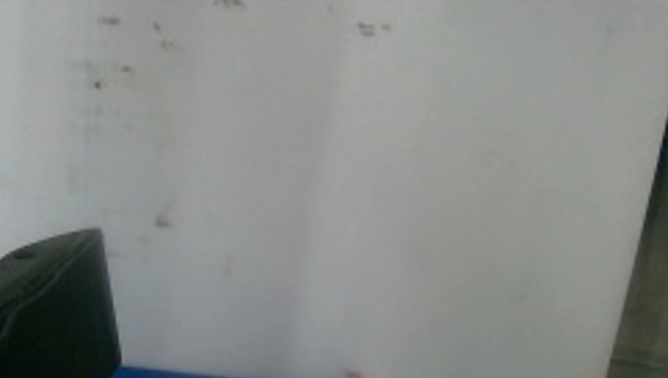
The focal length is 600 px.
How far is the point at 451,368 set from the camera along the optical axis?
332mm

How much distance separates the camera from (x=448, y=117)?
1.014 ft

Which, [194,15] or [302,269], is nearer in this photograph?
[194,15]

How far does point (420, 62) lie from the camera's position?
12.00 inches

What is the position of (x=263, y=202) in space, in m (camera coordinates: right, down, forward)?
(-0.037, 0.008, 0.315)

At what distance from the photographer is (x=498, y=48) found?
30.4 centimetres

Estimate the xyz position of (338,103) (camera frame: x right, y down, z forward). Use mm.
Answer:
(2, -43, 308)

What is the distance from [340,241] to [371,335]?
5.6 centimetres

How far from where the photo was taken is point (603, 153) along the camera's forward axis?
31.3 cm

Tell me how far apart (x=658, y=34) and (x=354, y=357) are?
0.760 feet

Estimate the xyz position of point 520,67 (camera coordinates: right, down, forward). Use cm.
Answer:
(9.5, -6.1, 30.5)

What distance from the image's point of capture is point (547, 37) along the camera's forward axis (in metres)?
0.303

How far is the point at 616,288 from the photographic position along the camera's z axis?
1.067 feet

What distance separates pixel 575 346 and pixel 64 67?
0.310m

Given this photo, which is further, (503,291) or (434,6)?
(503,291)

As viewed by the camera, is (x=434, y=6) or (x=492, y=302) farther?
(x=492, y=302)

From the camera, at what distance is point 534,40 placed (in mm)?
303

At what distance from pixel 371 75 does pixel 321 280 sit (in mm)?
110

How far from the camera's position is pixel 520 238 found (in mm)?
320

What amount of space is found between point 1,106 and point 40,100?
20mm

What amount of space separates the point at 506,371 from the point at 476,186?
0.358ft
